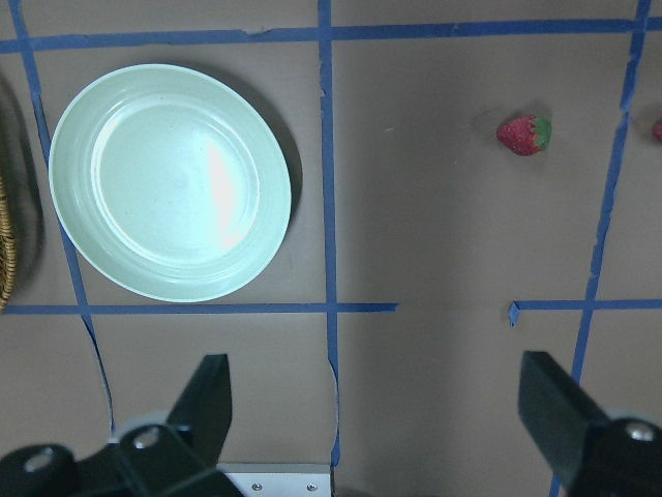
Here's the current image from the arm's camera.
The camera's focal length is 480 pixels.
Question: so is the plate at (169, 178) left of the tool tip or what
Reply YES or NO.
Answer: YES.

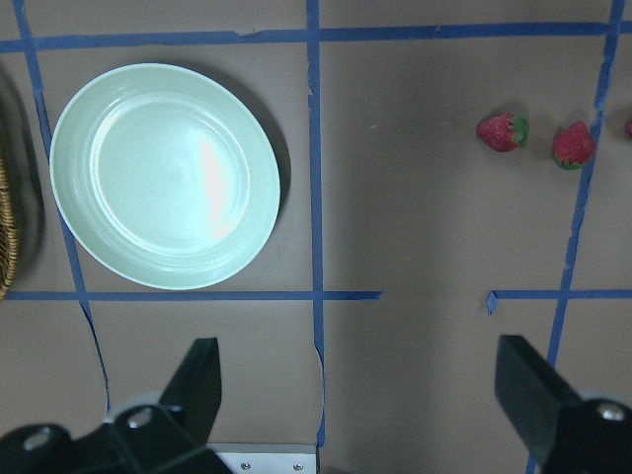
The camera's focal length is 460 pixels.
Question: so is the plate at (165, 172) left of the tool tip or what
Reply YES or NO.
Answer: YES.

